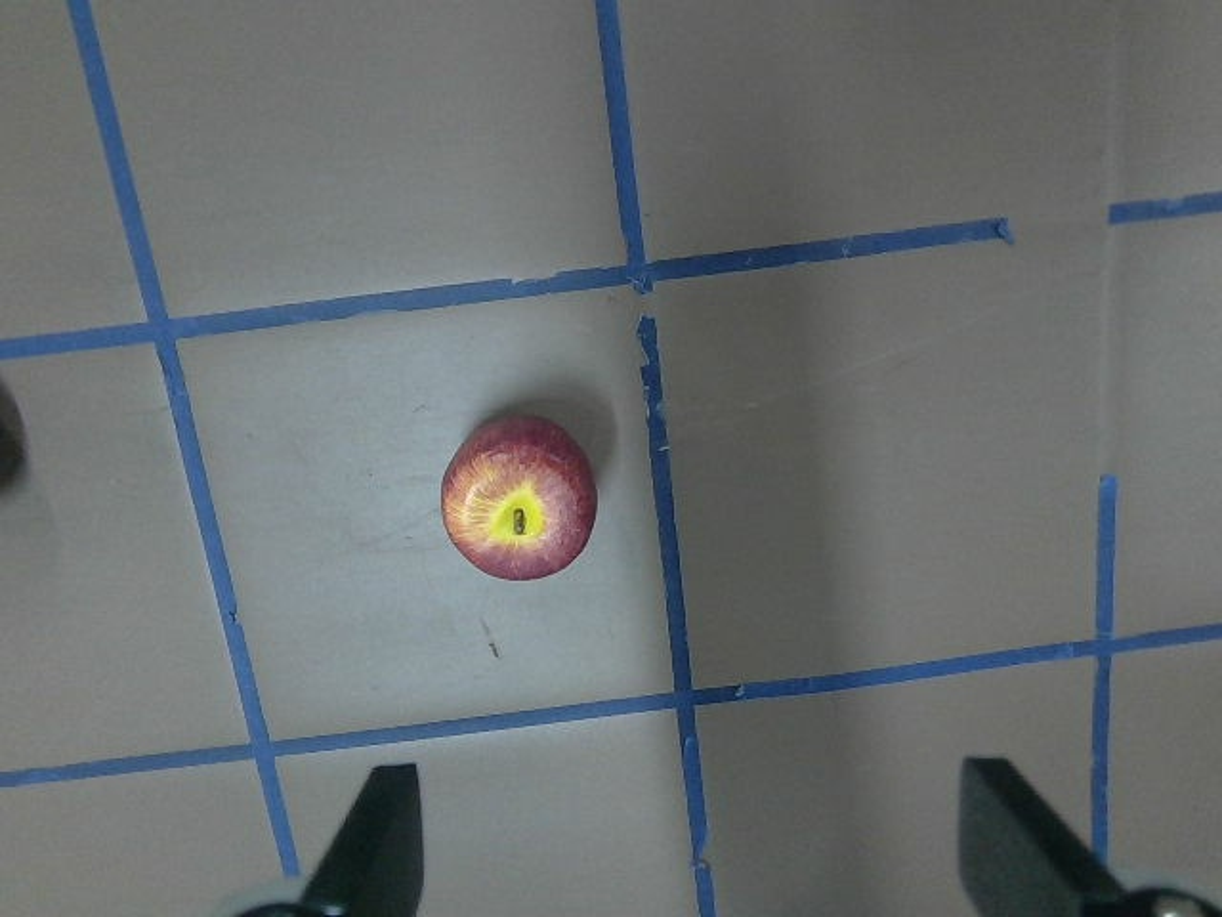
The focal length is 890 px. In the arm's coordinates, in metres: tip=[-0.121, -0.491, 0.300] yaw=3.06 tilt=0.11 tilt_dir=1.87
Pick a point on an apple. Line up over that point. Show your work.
Apple: at (520, 495)
Spot straight below the gripper: (620, 447)
Error right in the image ≈ -0.048 m
Error up in the image ≈ -0.008 m
Image right, in the arm's axes = (cos(yaw), sin(yaw)) = (cos(3.06), sin(3.06)) = (-0.997, 0.082)
Image up, in the arm's axes = (-sin(yaw), cos(yaw)) = (-0.082, -0.997)
Move = error right · image right + error up · image up = -0.048 · (-0.997, 0.082) + (-0.008) · (-0.082, -0.997) = (0.049, 0.004) m
Goal = tip + move = (-0.121, -0.491) + (0.049, 0.004) = (-0.072, -0.487) m
Length of the move = √(0.049² + 0.004²) = 0.049 m
Lined up before the move (within 0.02 m)? 0.049 ≥ 0.02, so no
